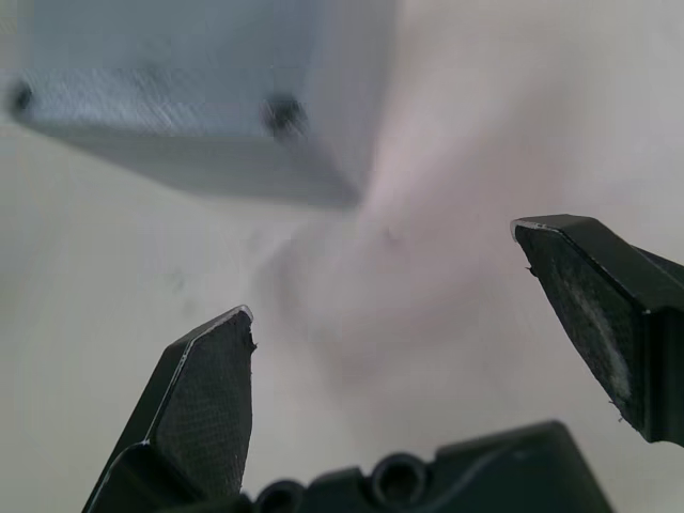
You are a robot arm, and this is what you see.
Query: Find the distance between the surface at (659,282) and the surface at (168,273).
Result: 11.5 cm
Query: Give an estimate of the distance between the surface at (371,381) and the surface at (414,387).
Result: 1.1 cm
Query: The surface at (533,136) is how far from the camera?
Result: 11.4 cm
Query: Looking at this photo, what's the depth of the surface at (414,387)?
Result: 10.9 cm
Query: If I'm looking through this camera, how far away is the surface at (408,265)?
Result: 11.5 cm
Query: Checking: how far is the surface at (659,282) from my camera right now?
Result: 6.5 cm
Query: Checking: how far is the surface at (325,377) from my camera right now?
Result: 11.2 cm
Query: What distance separates the surface at (371,381) from the camera?
Result: 11.1 cm
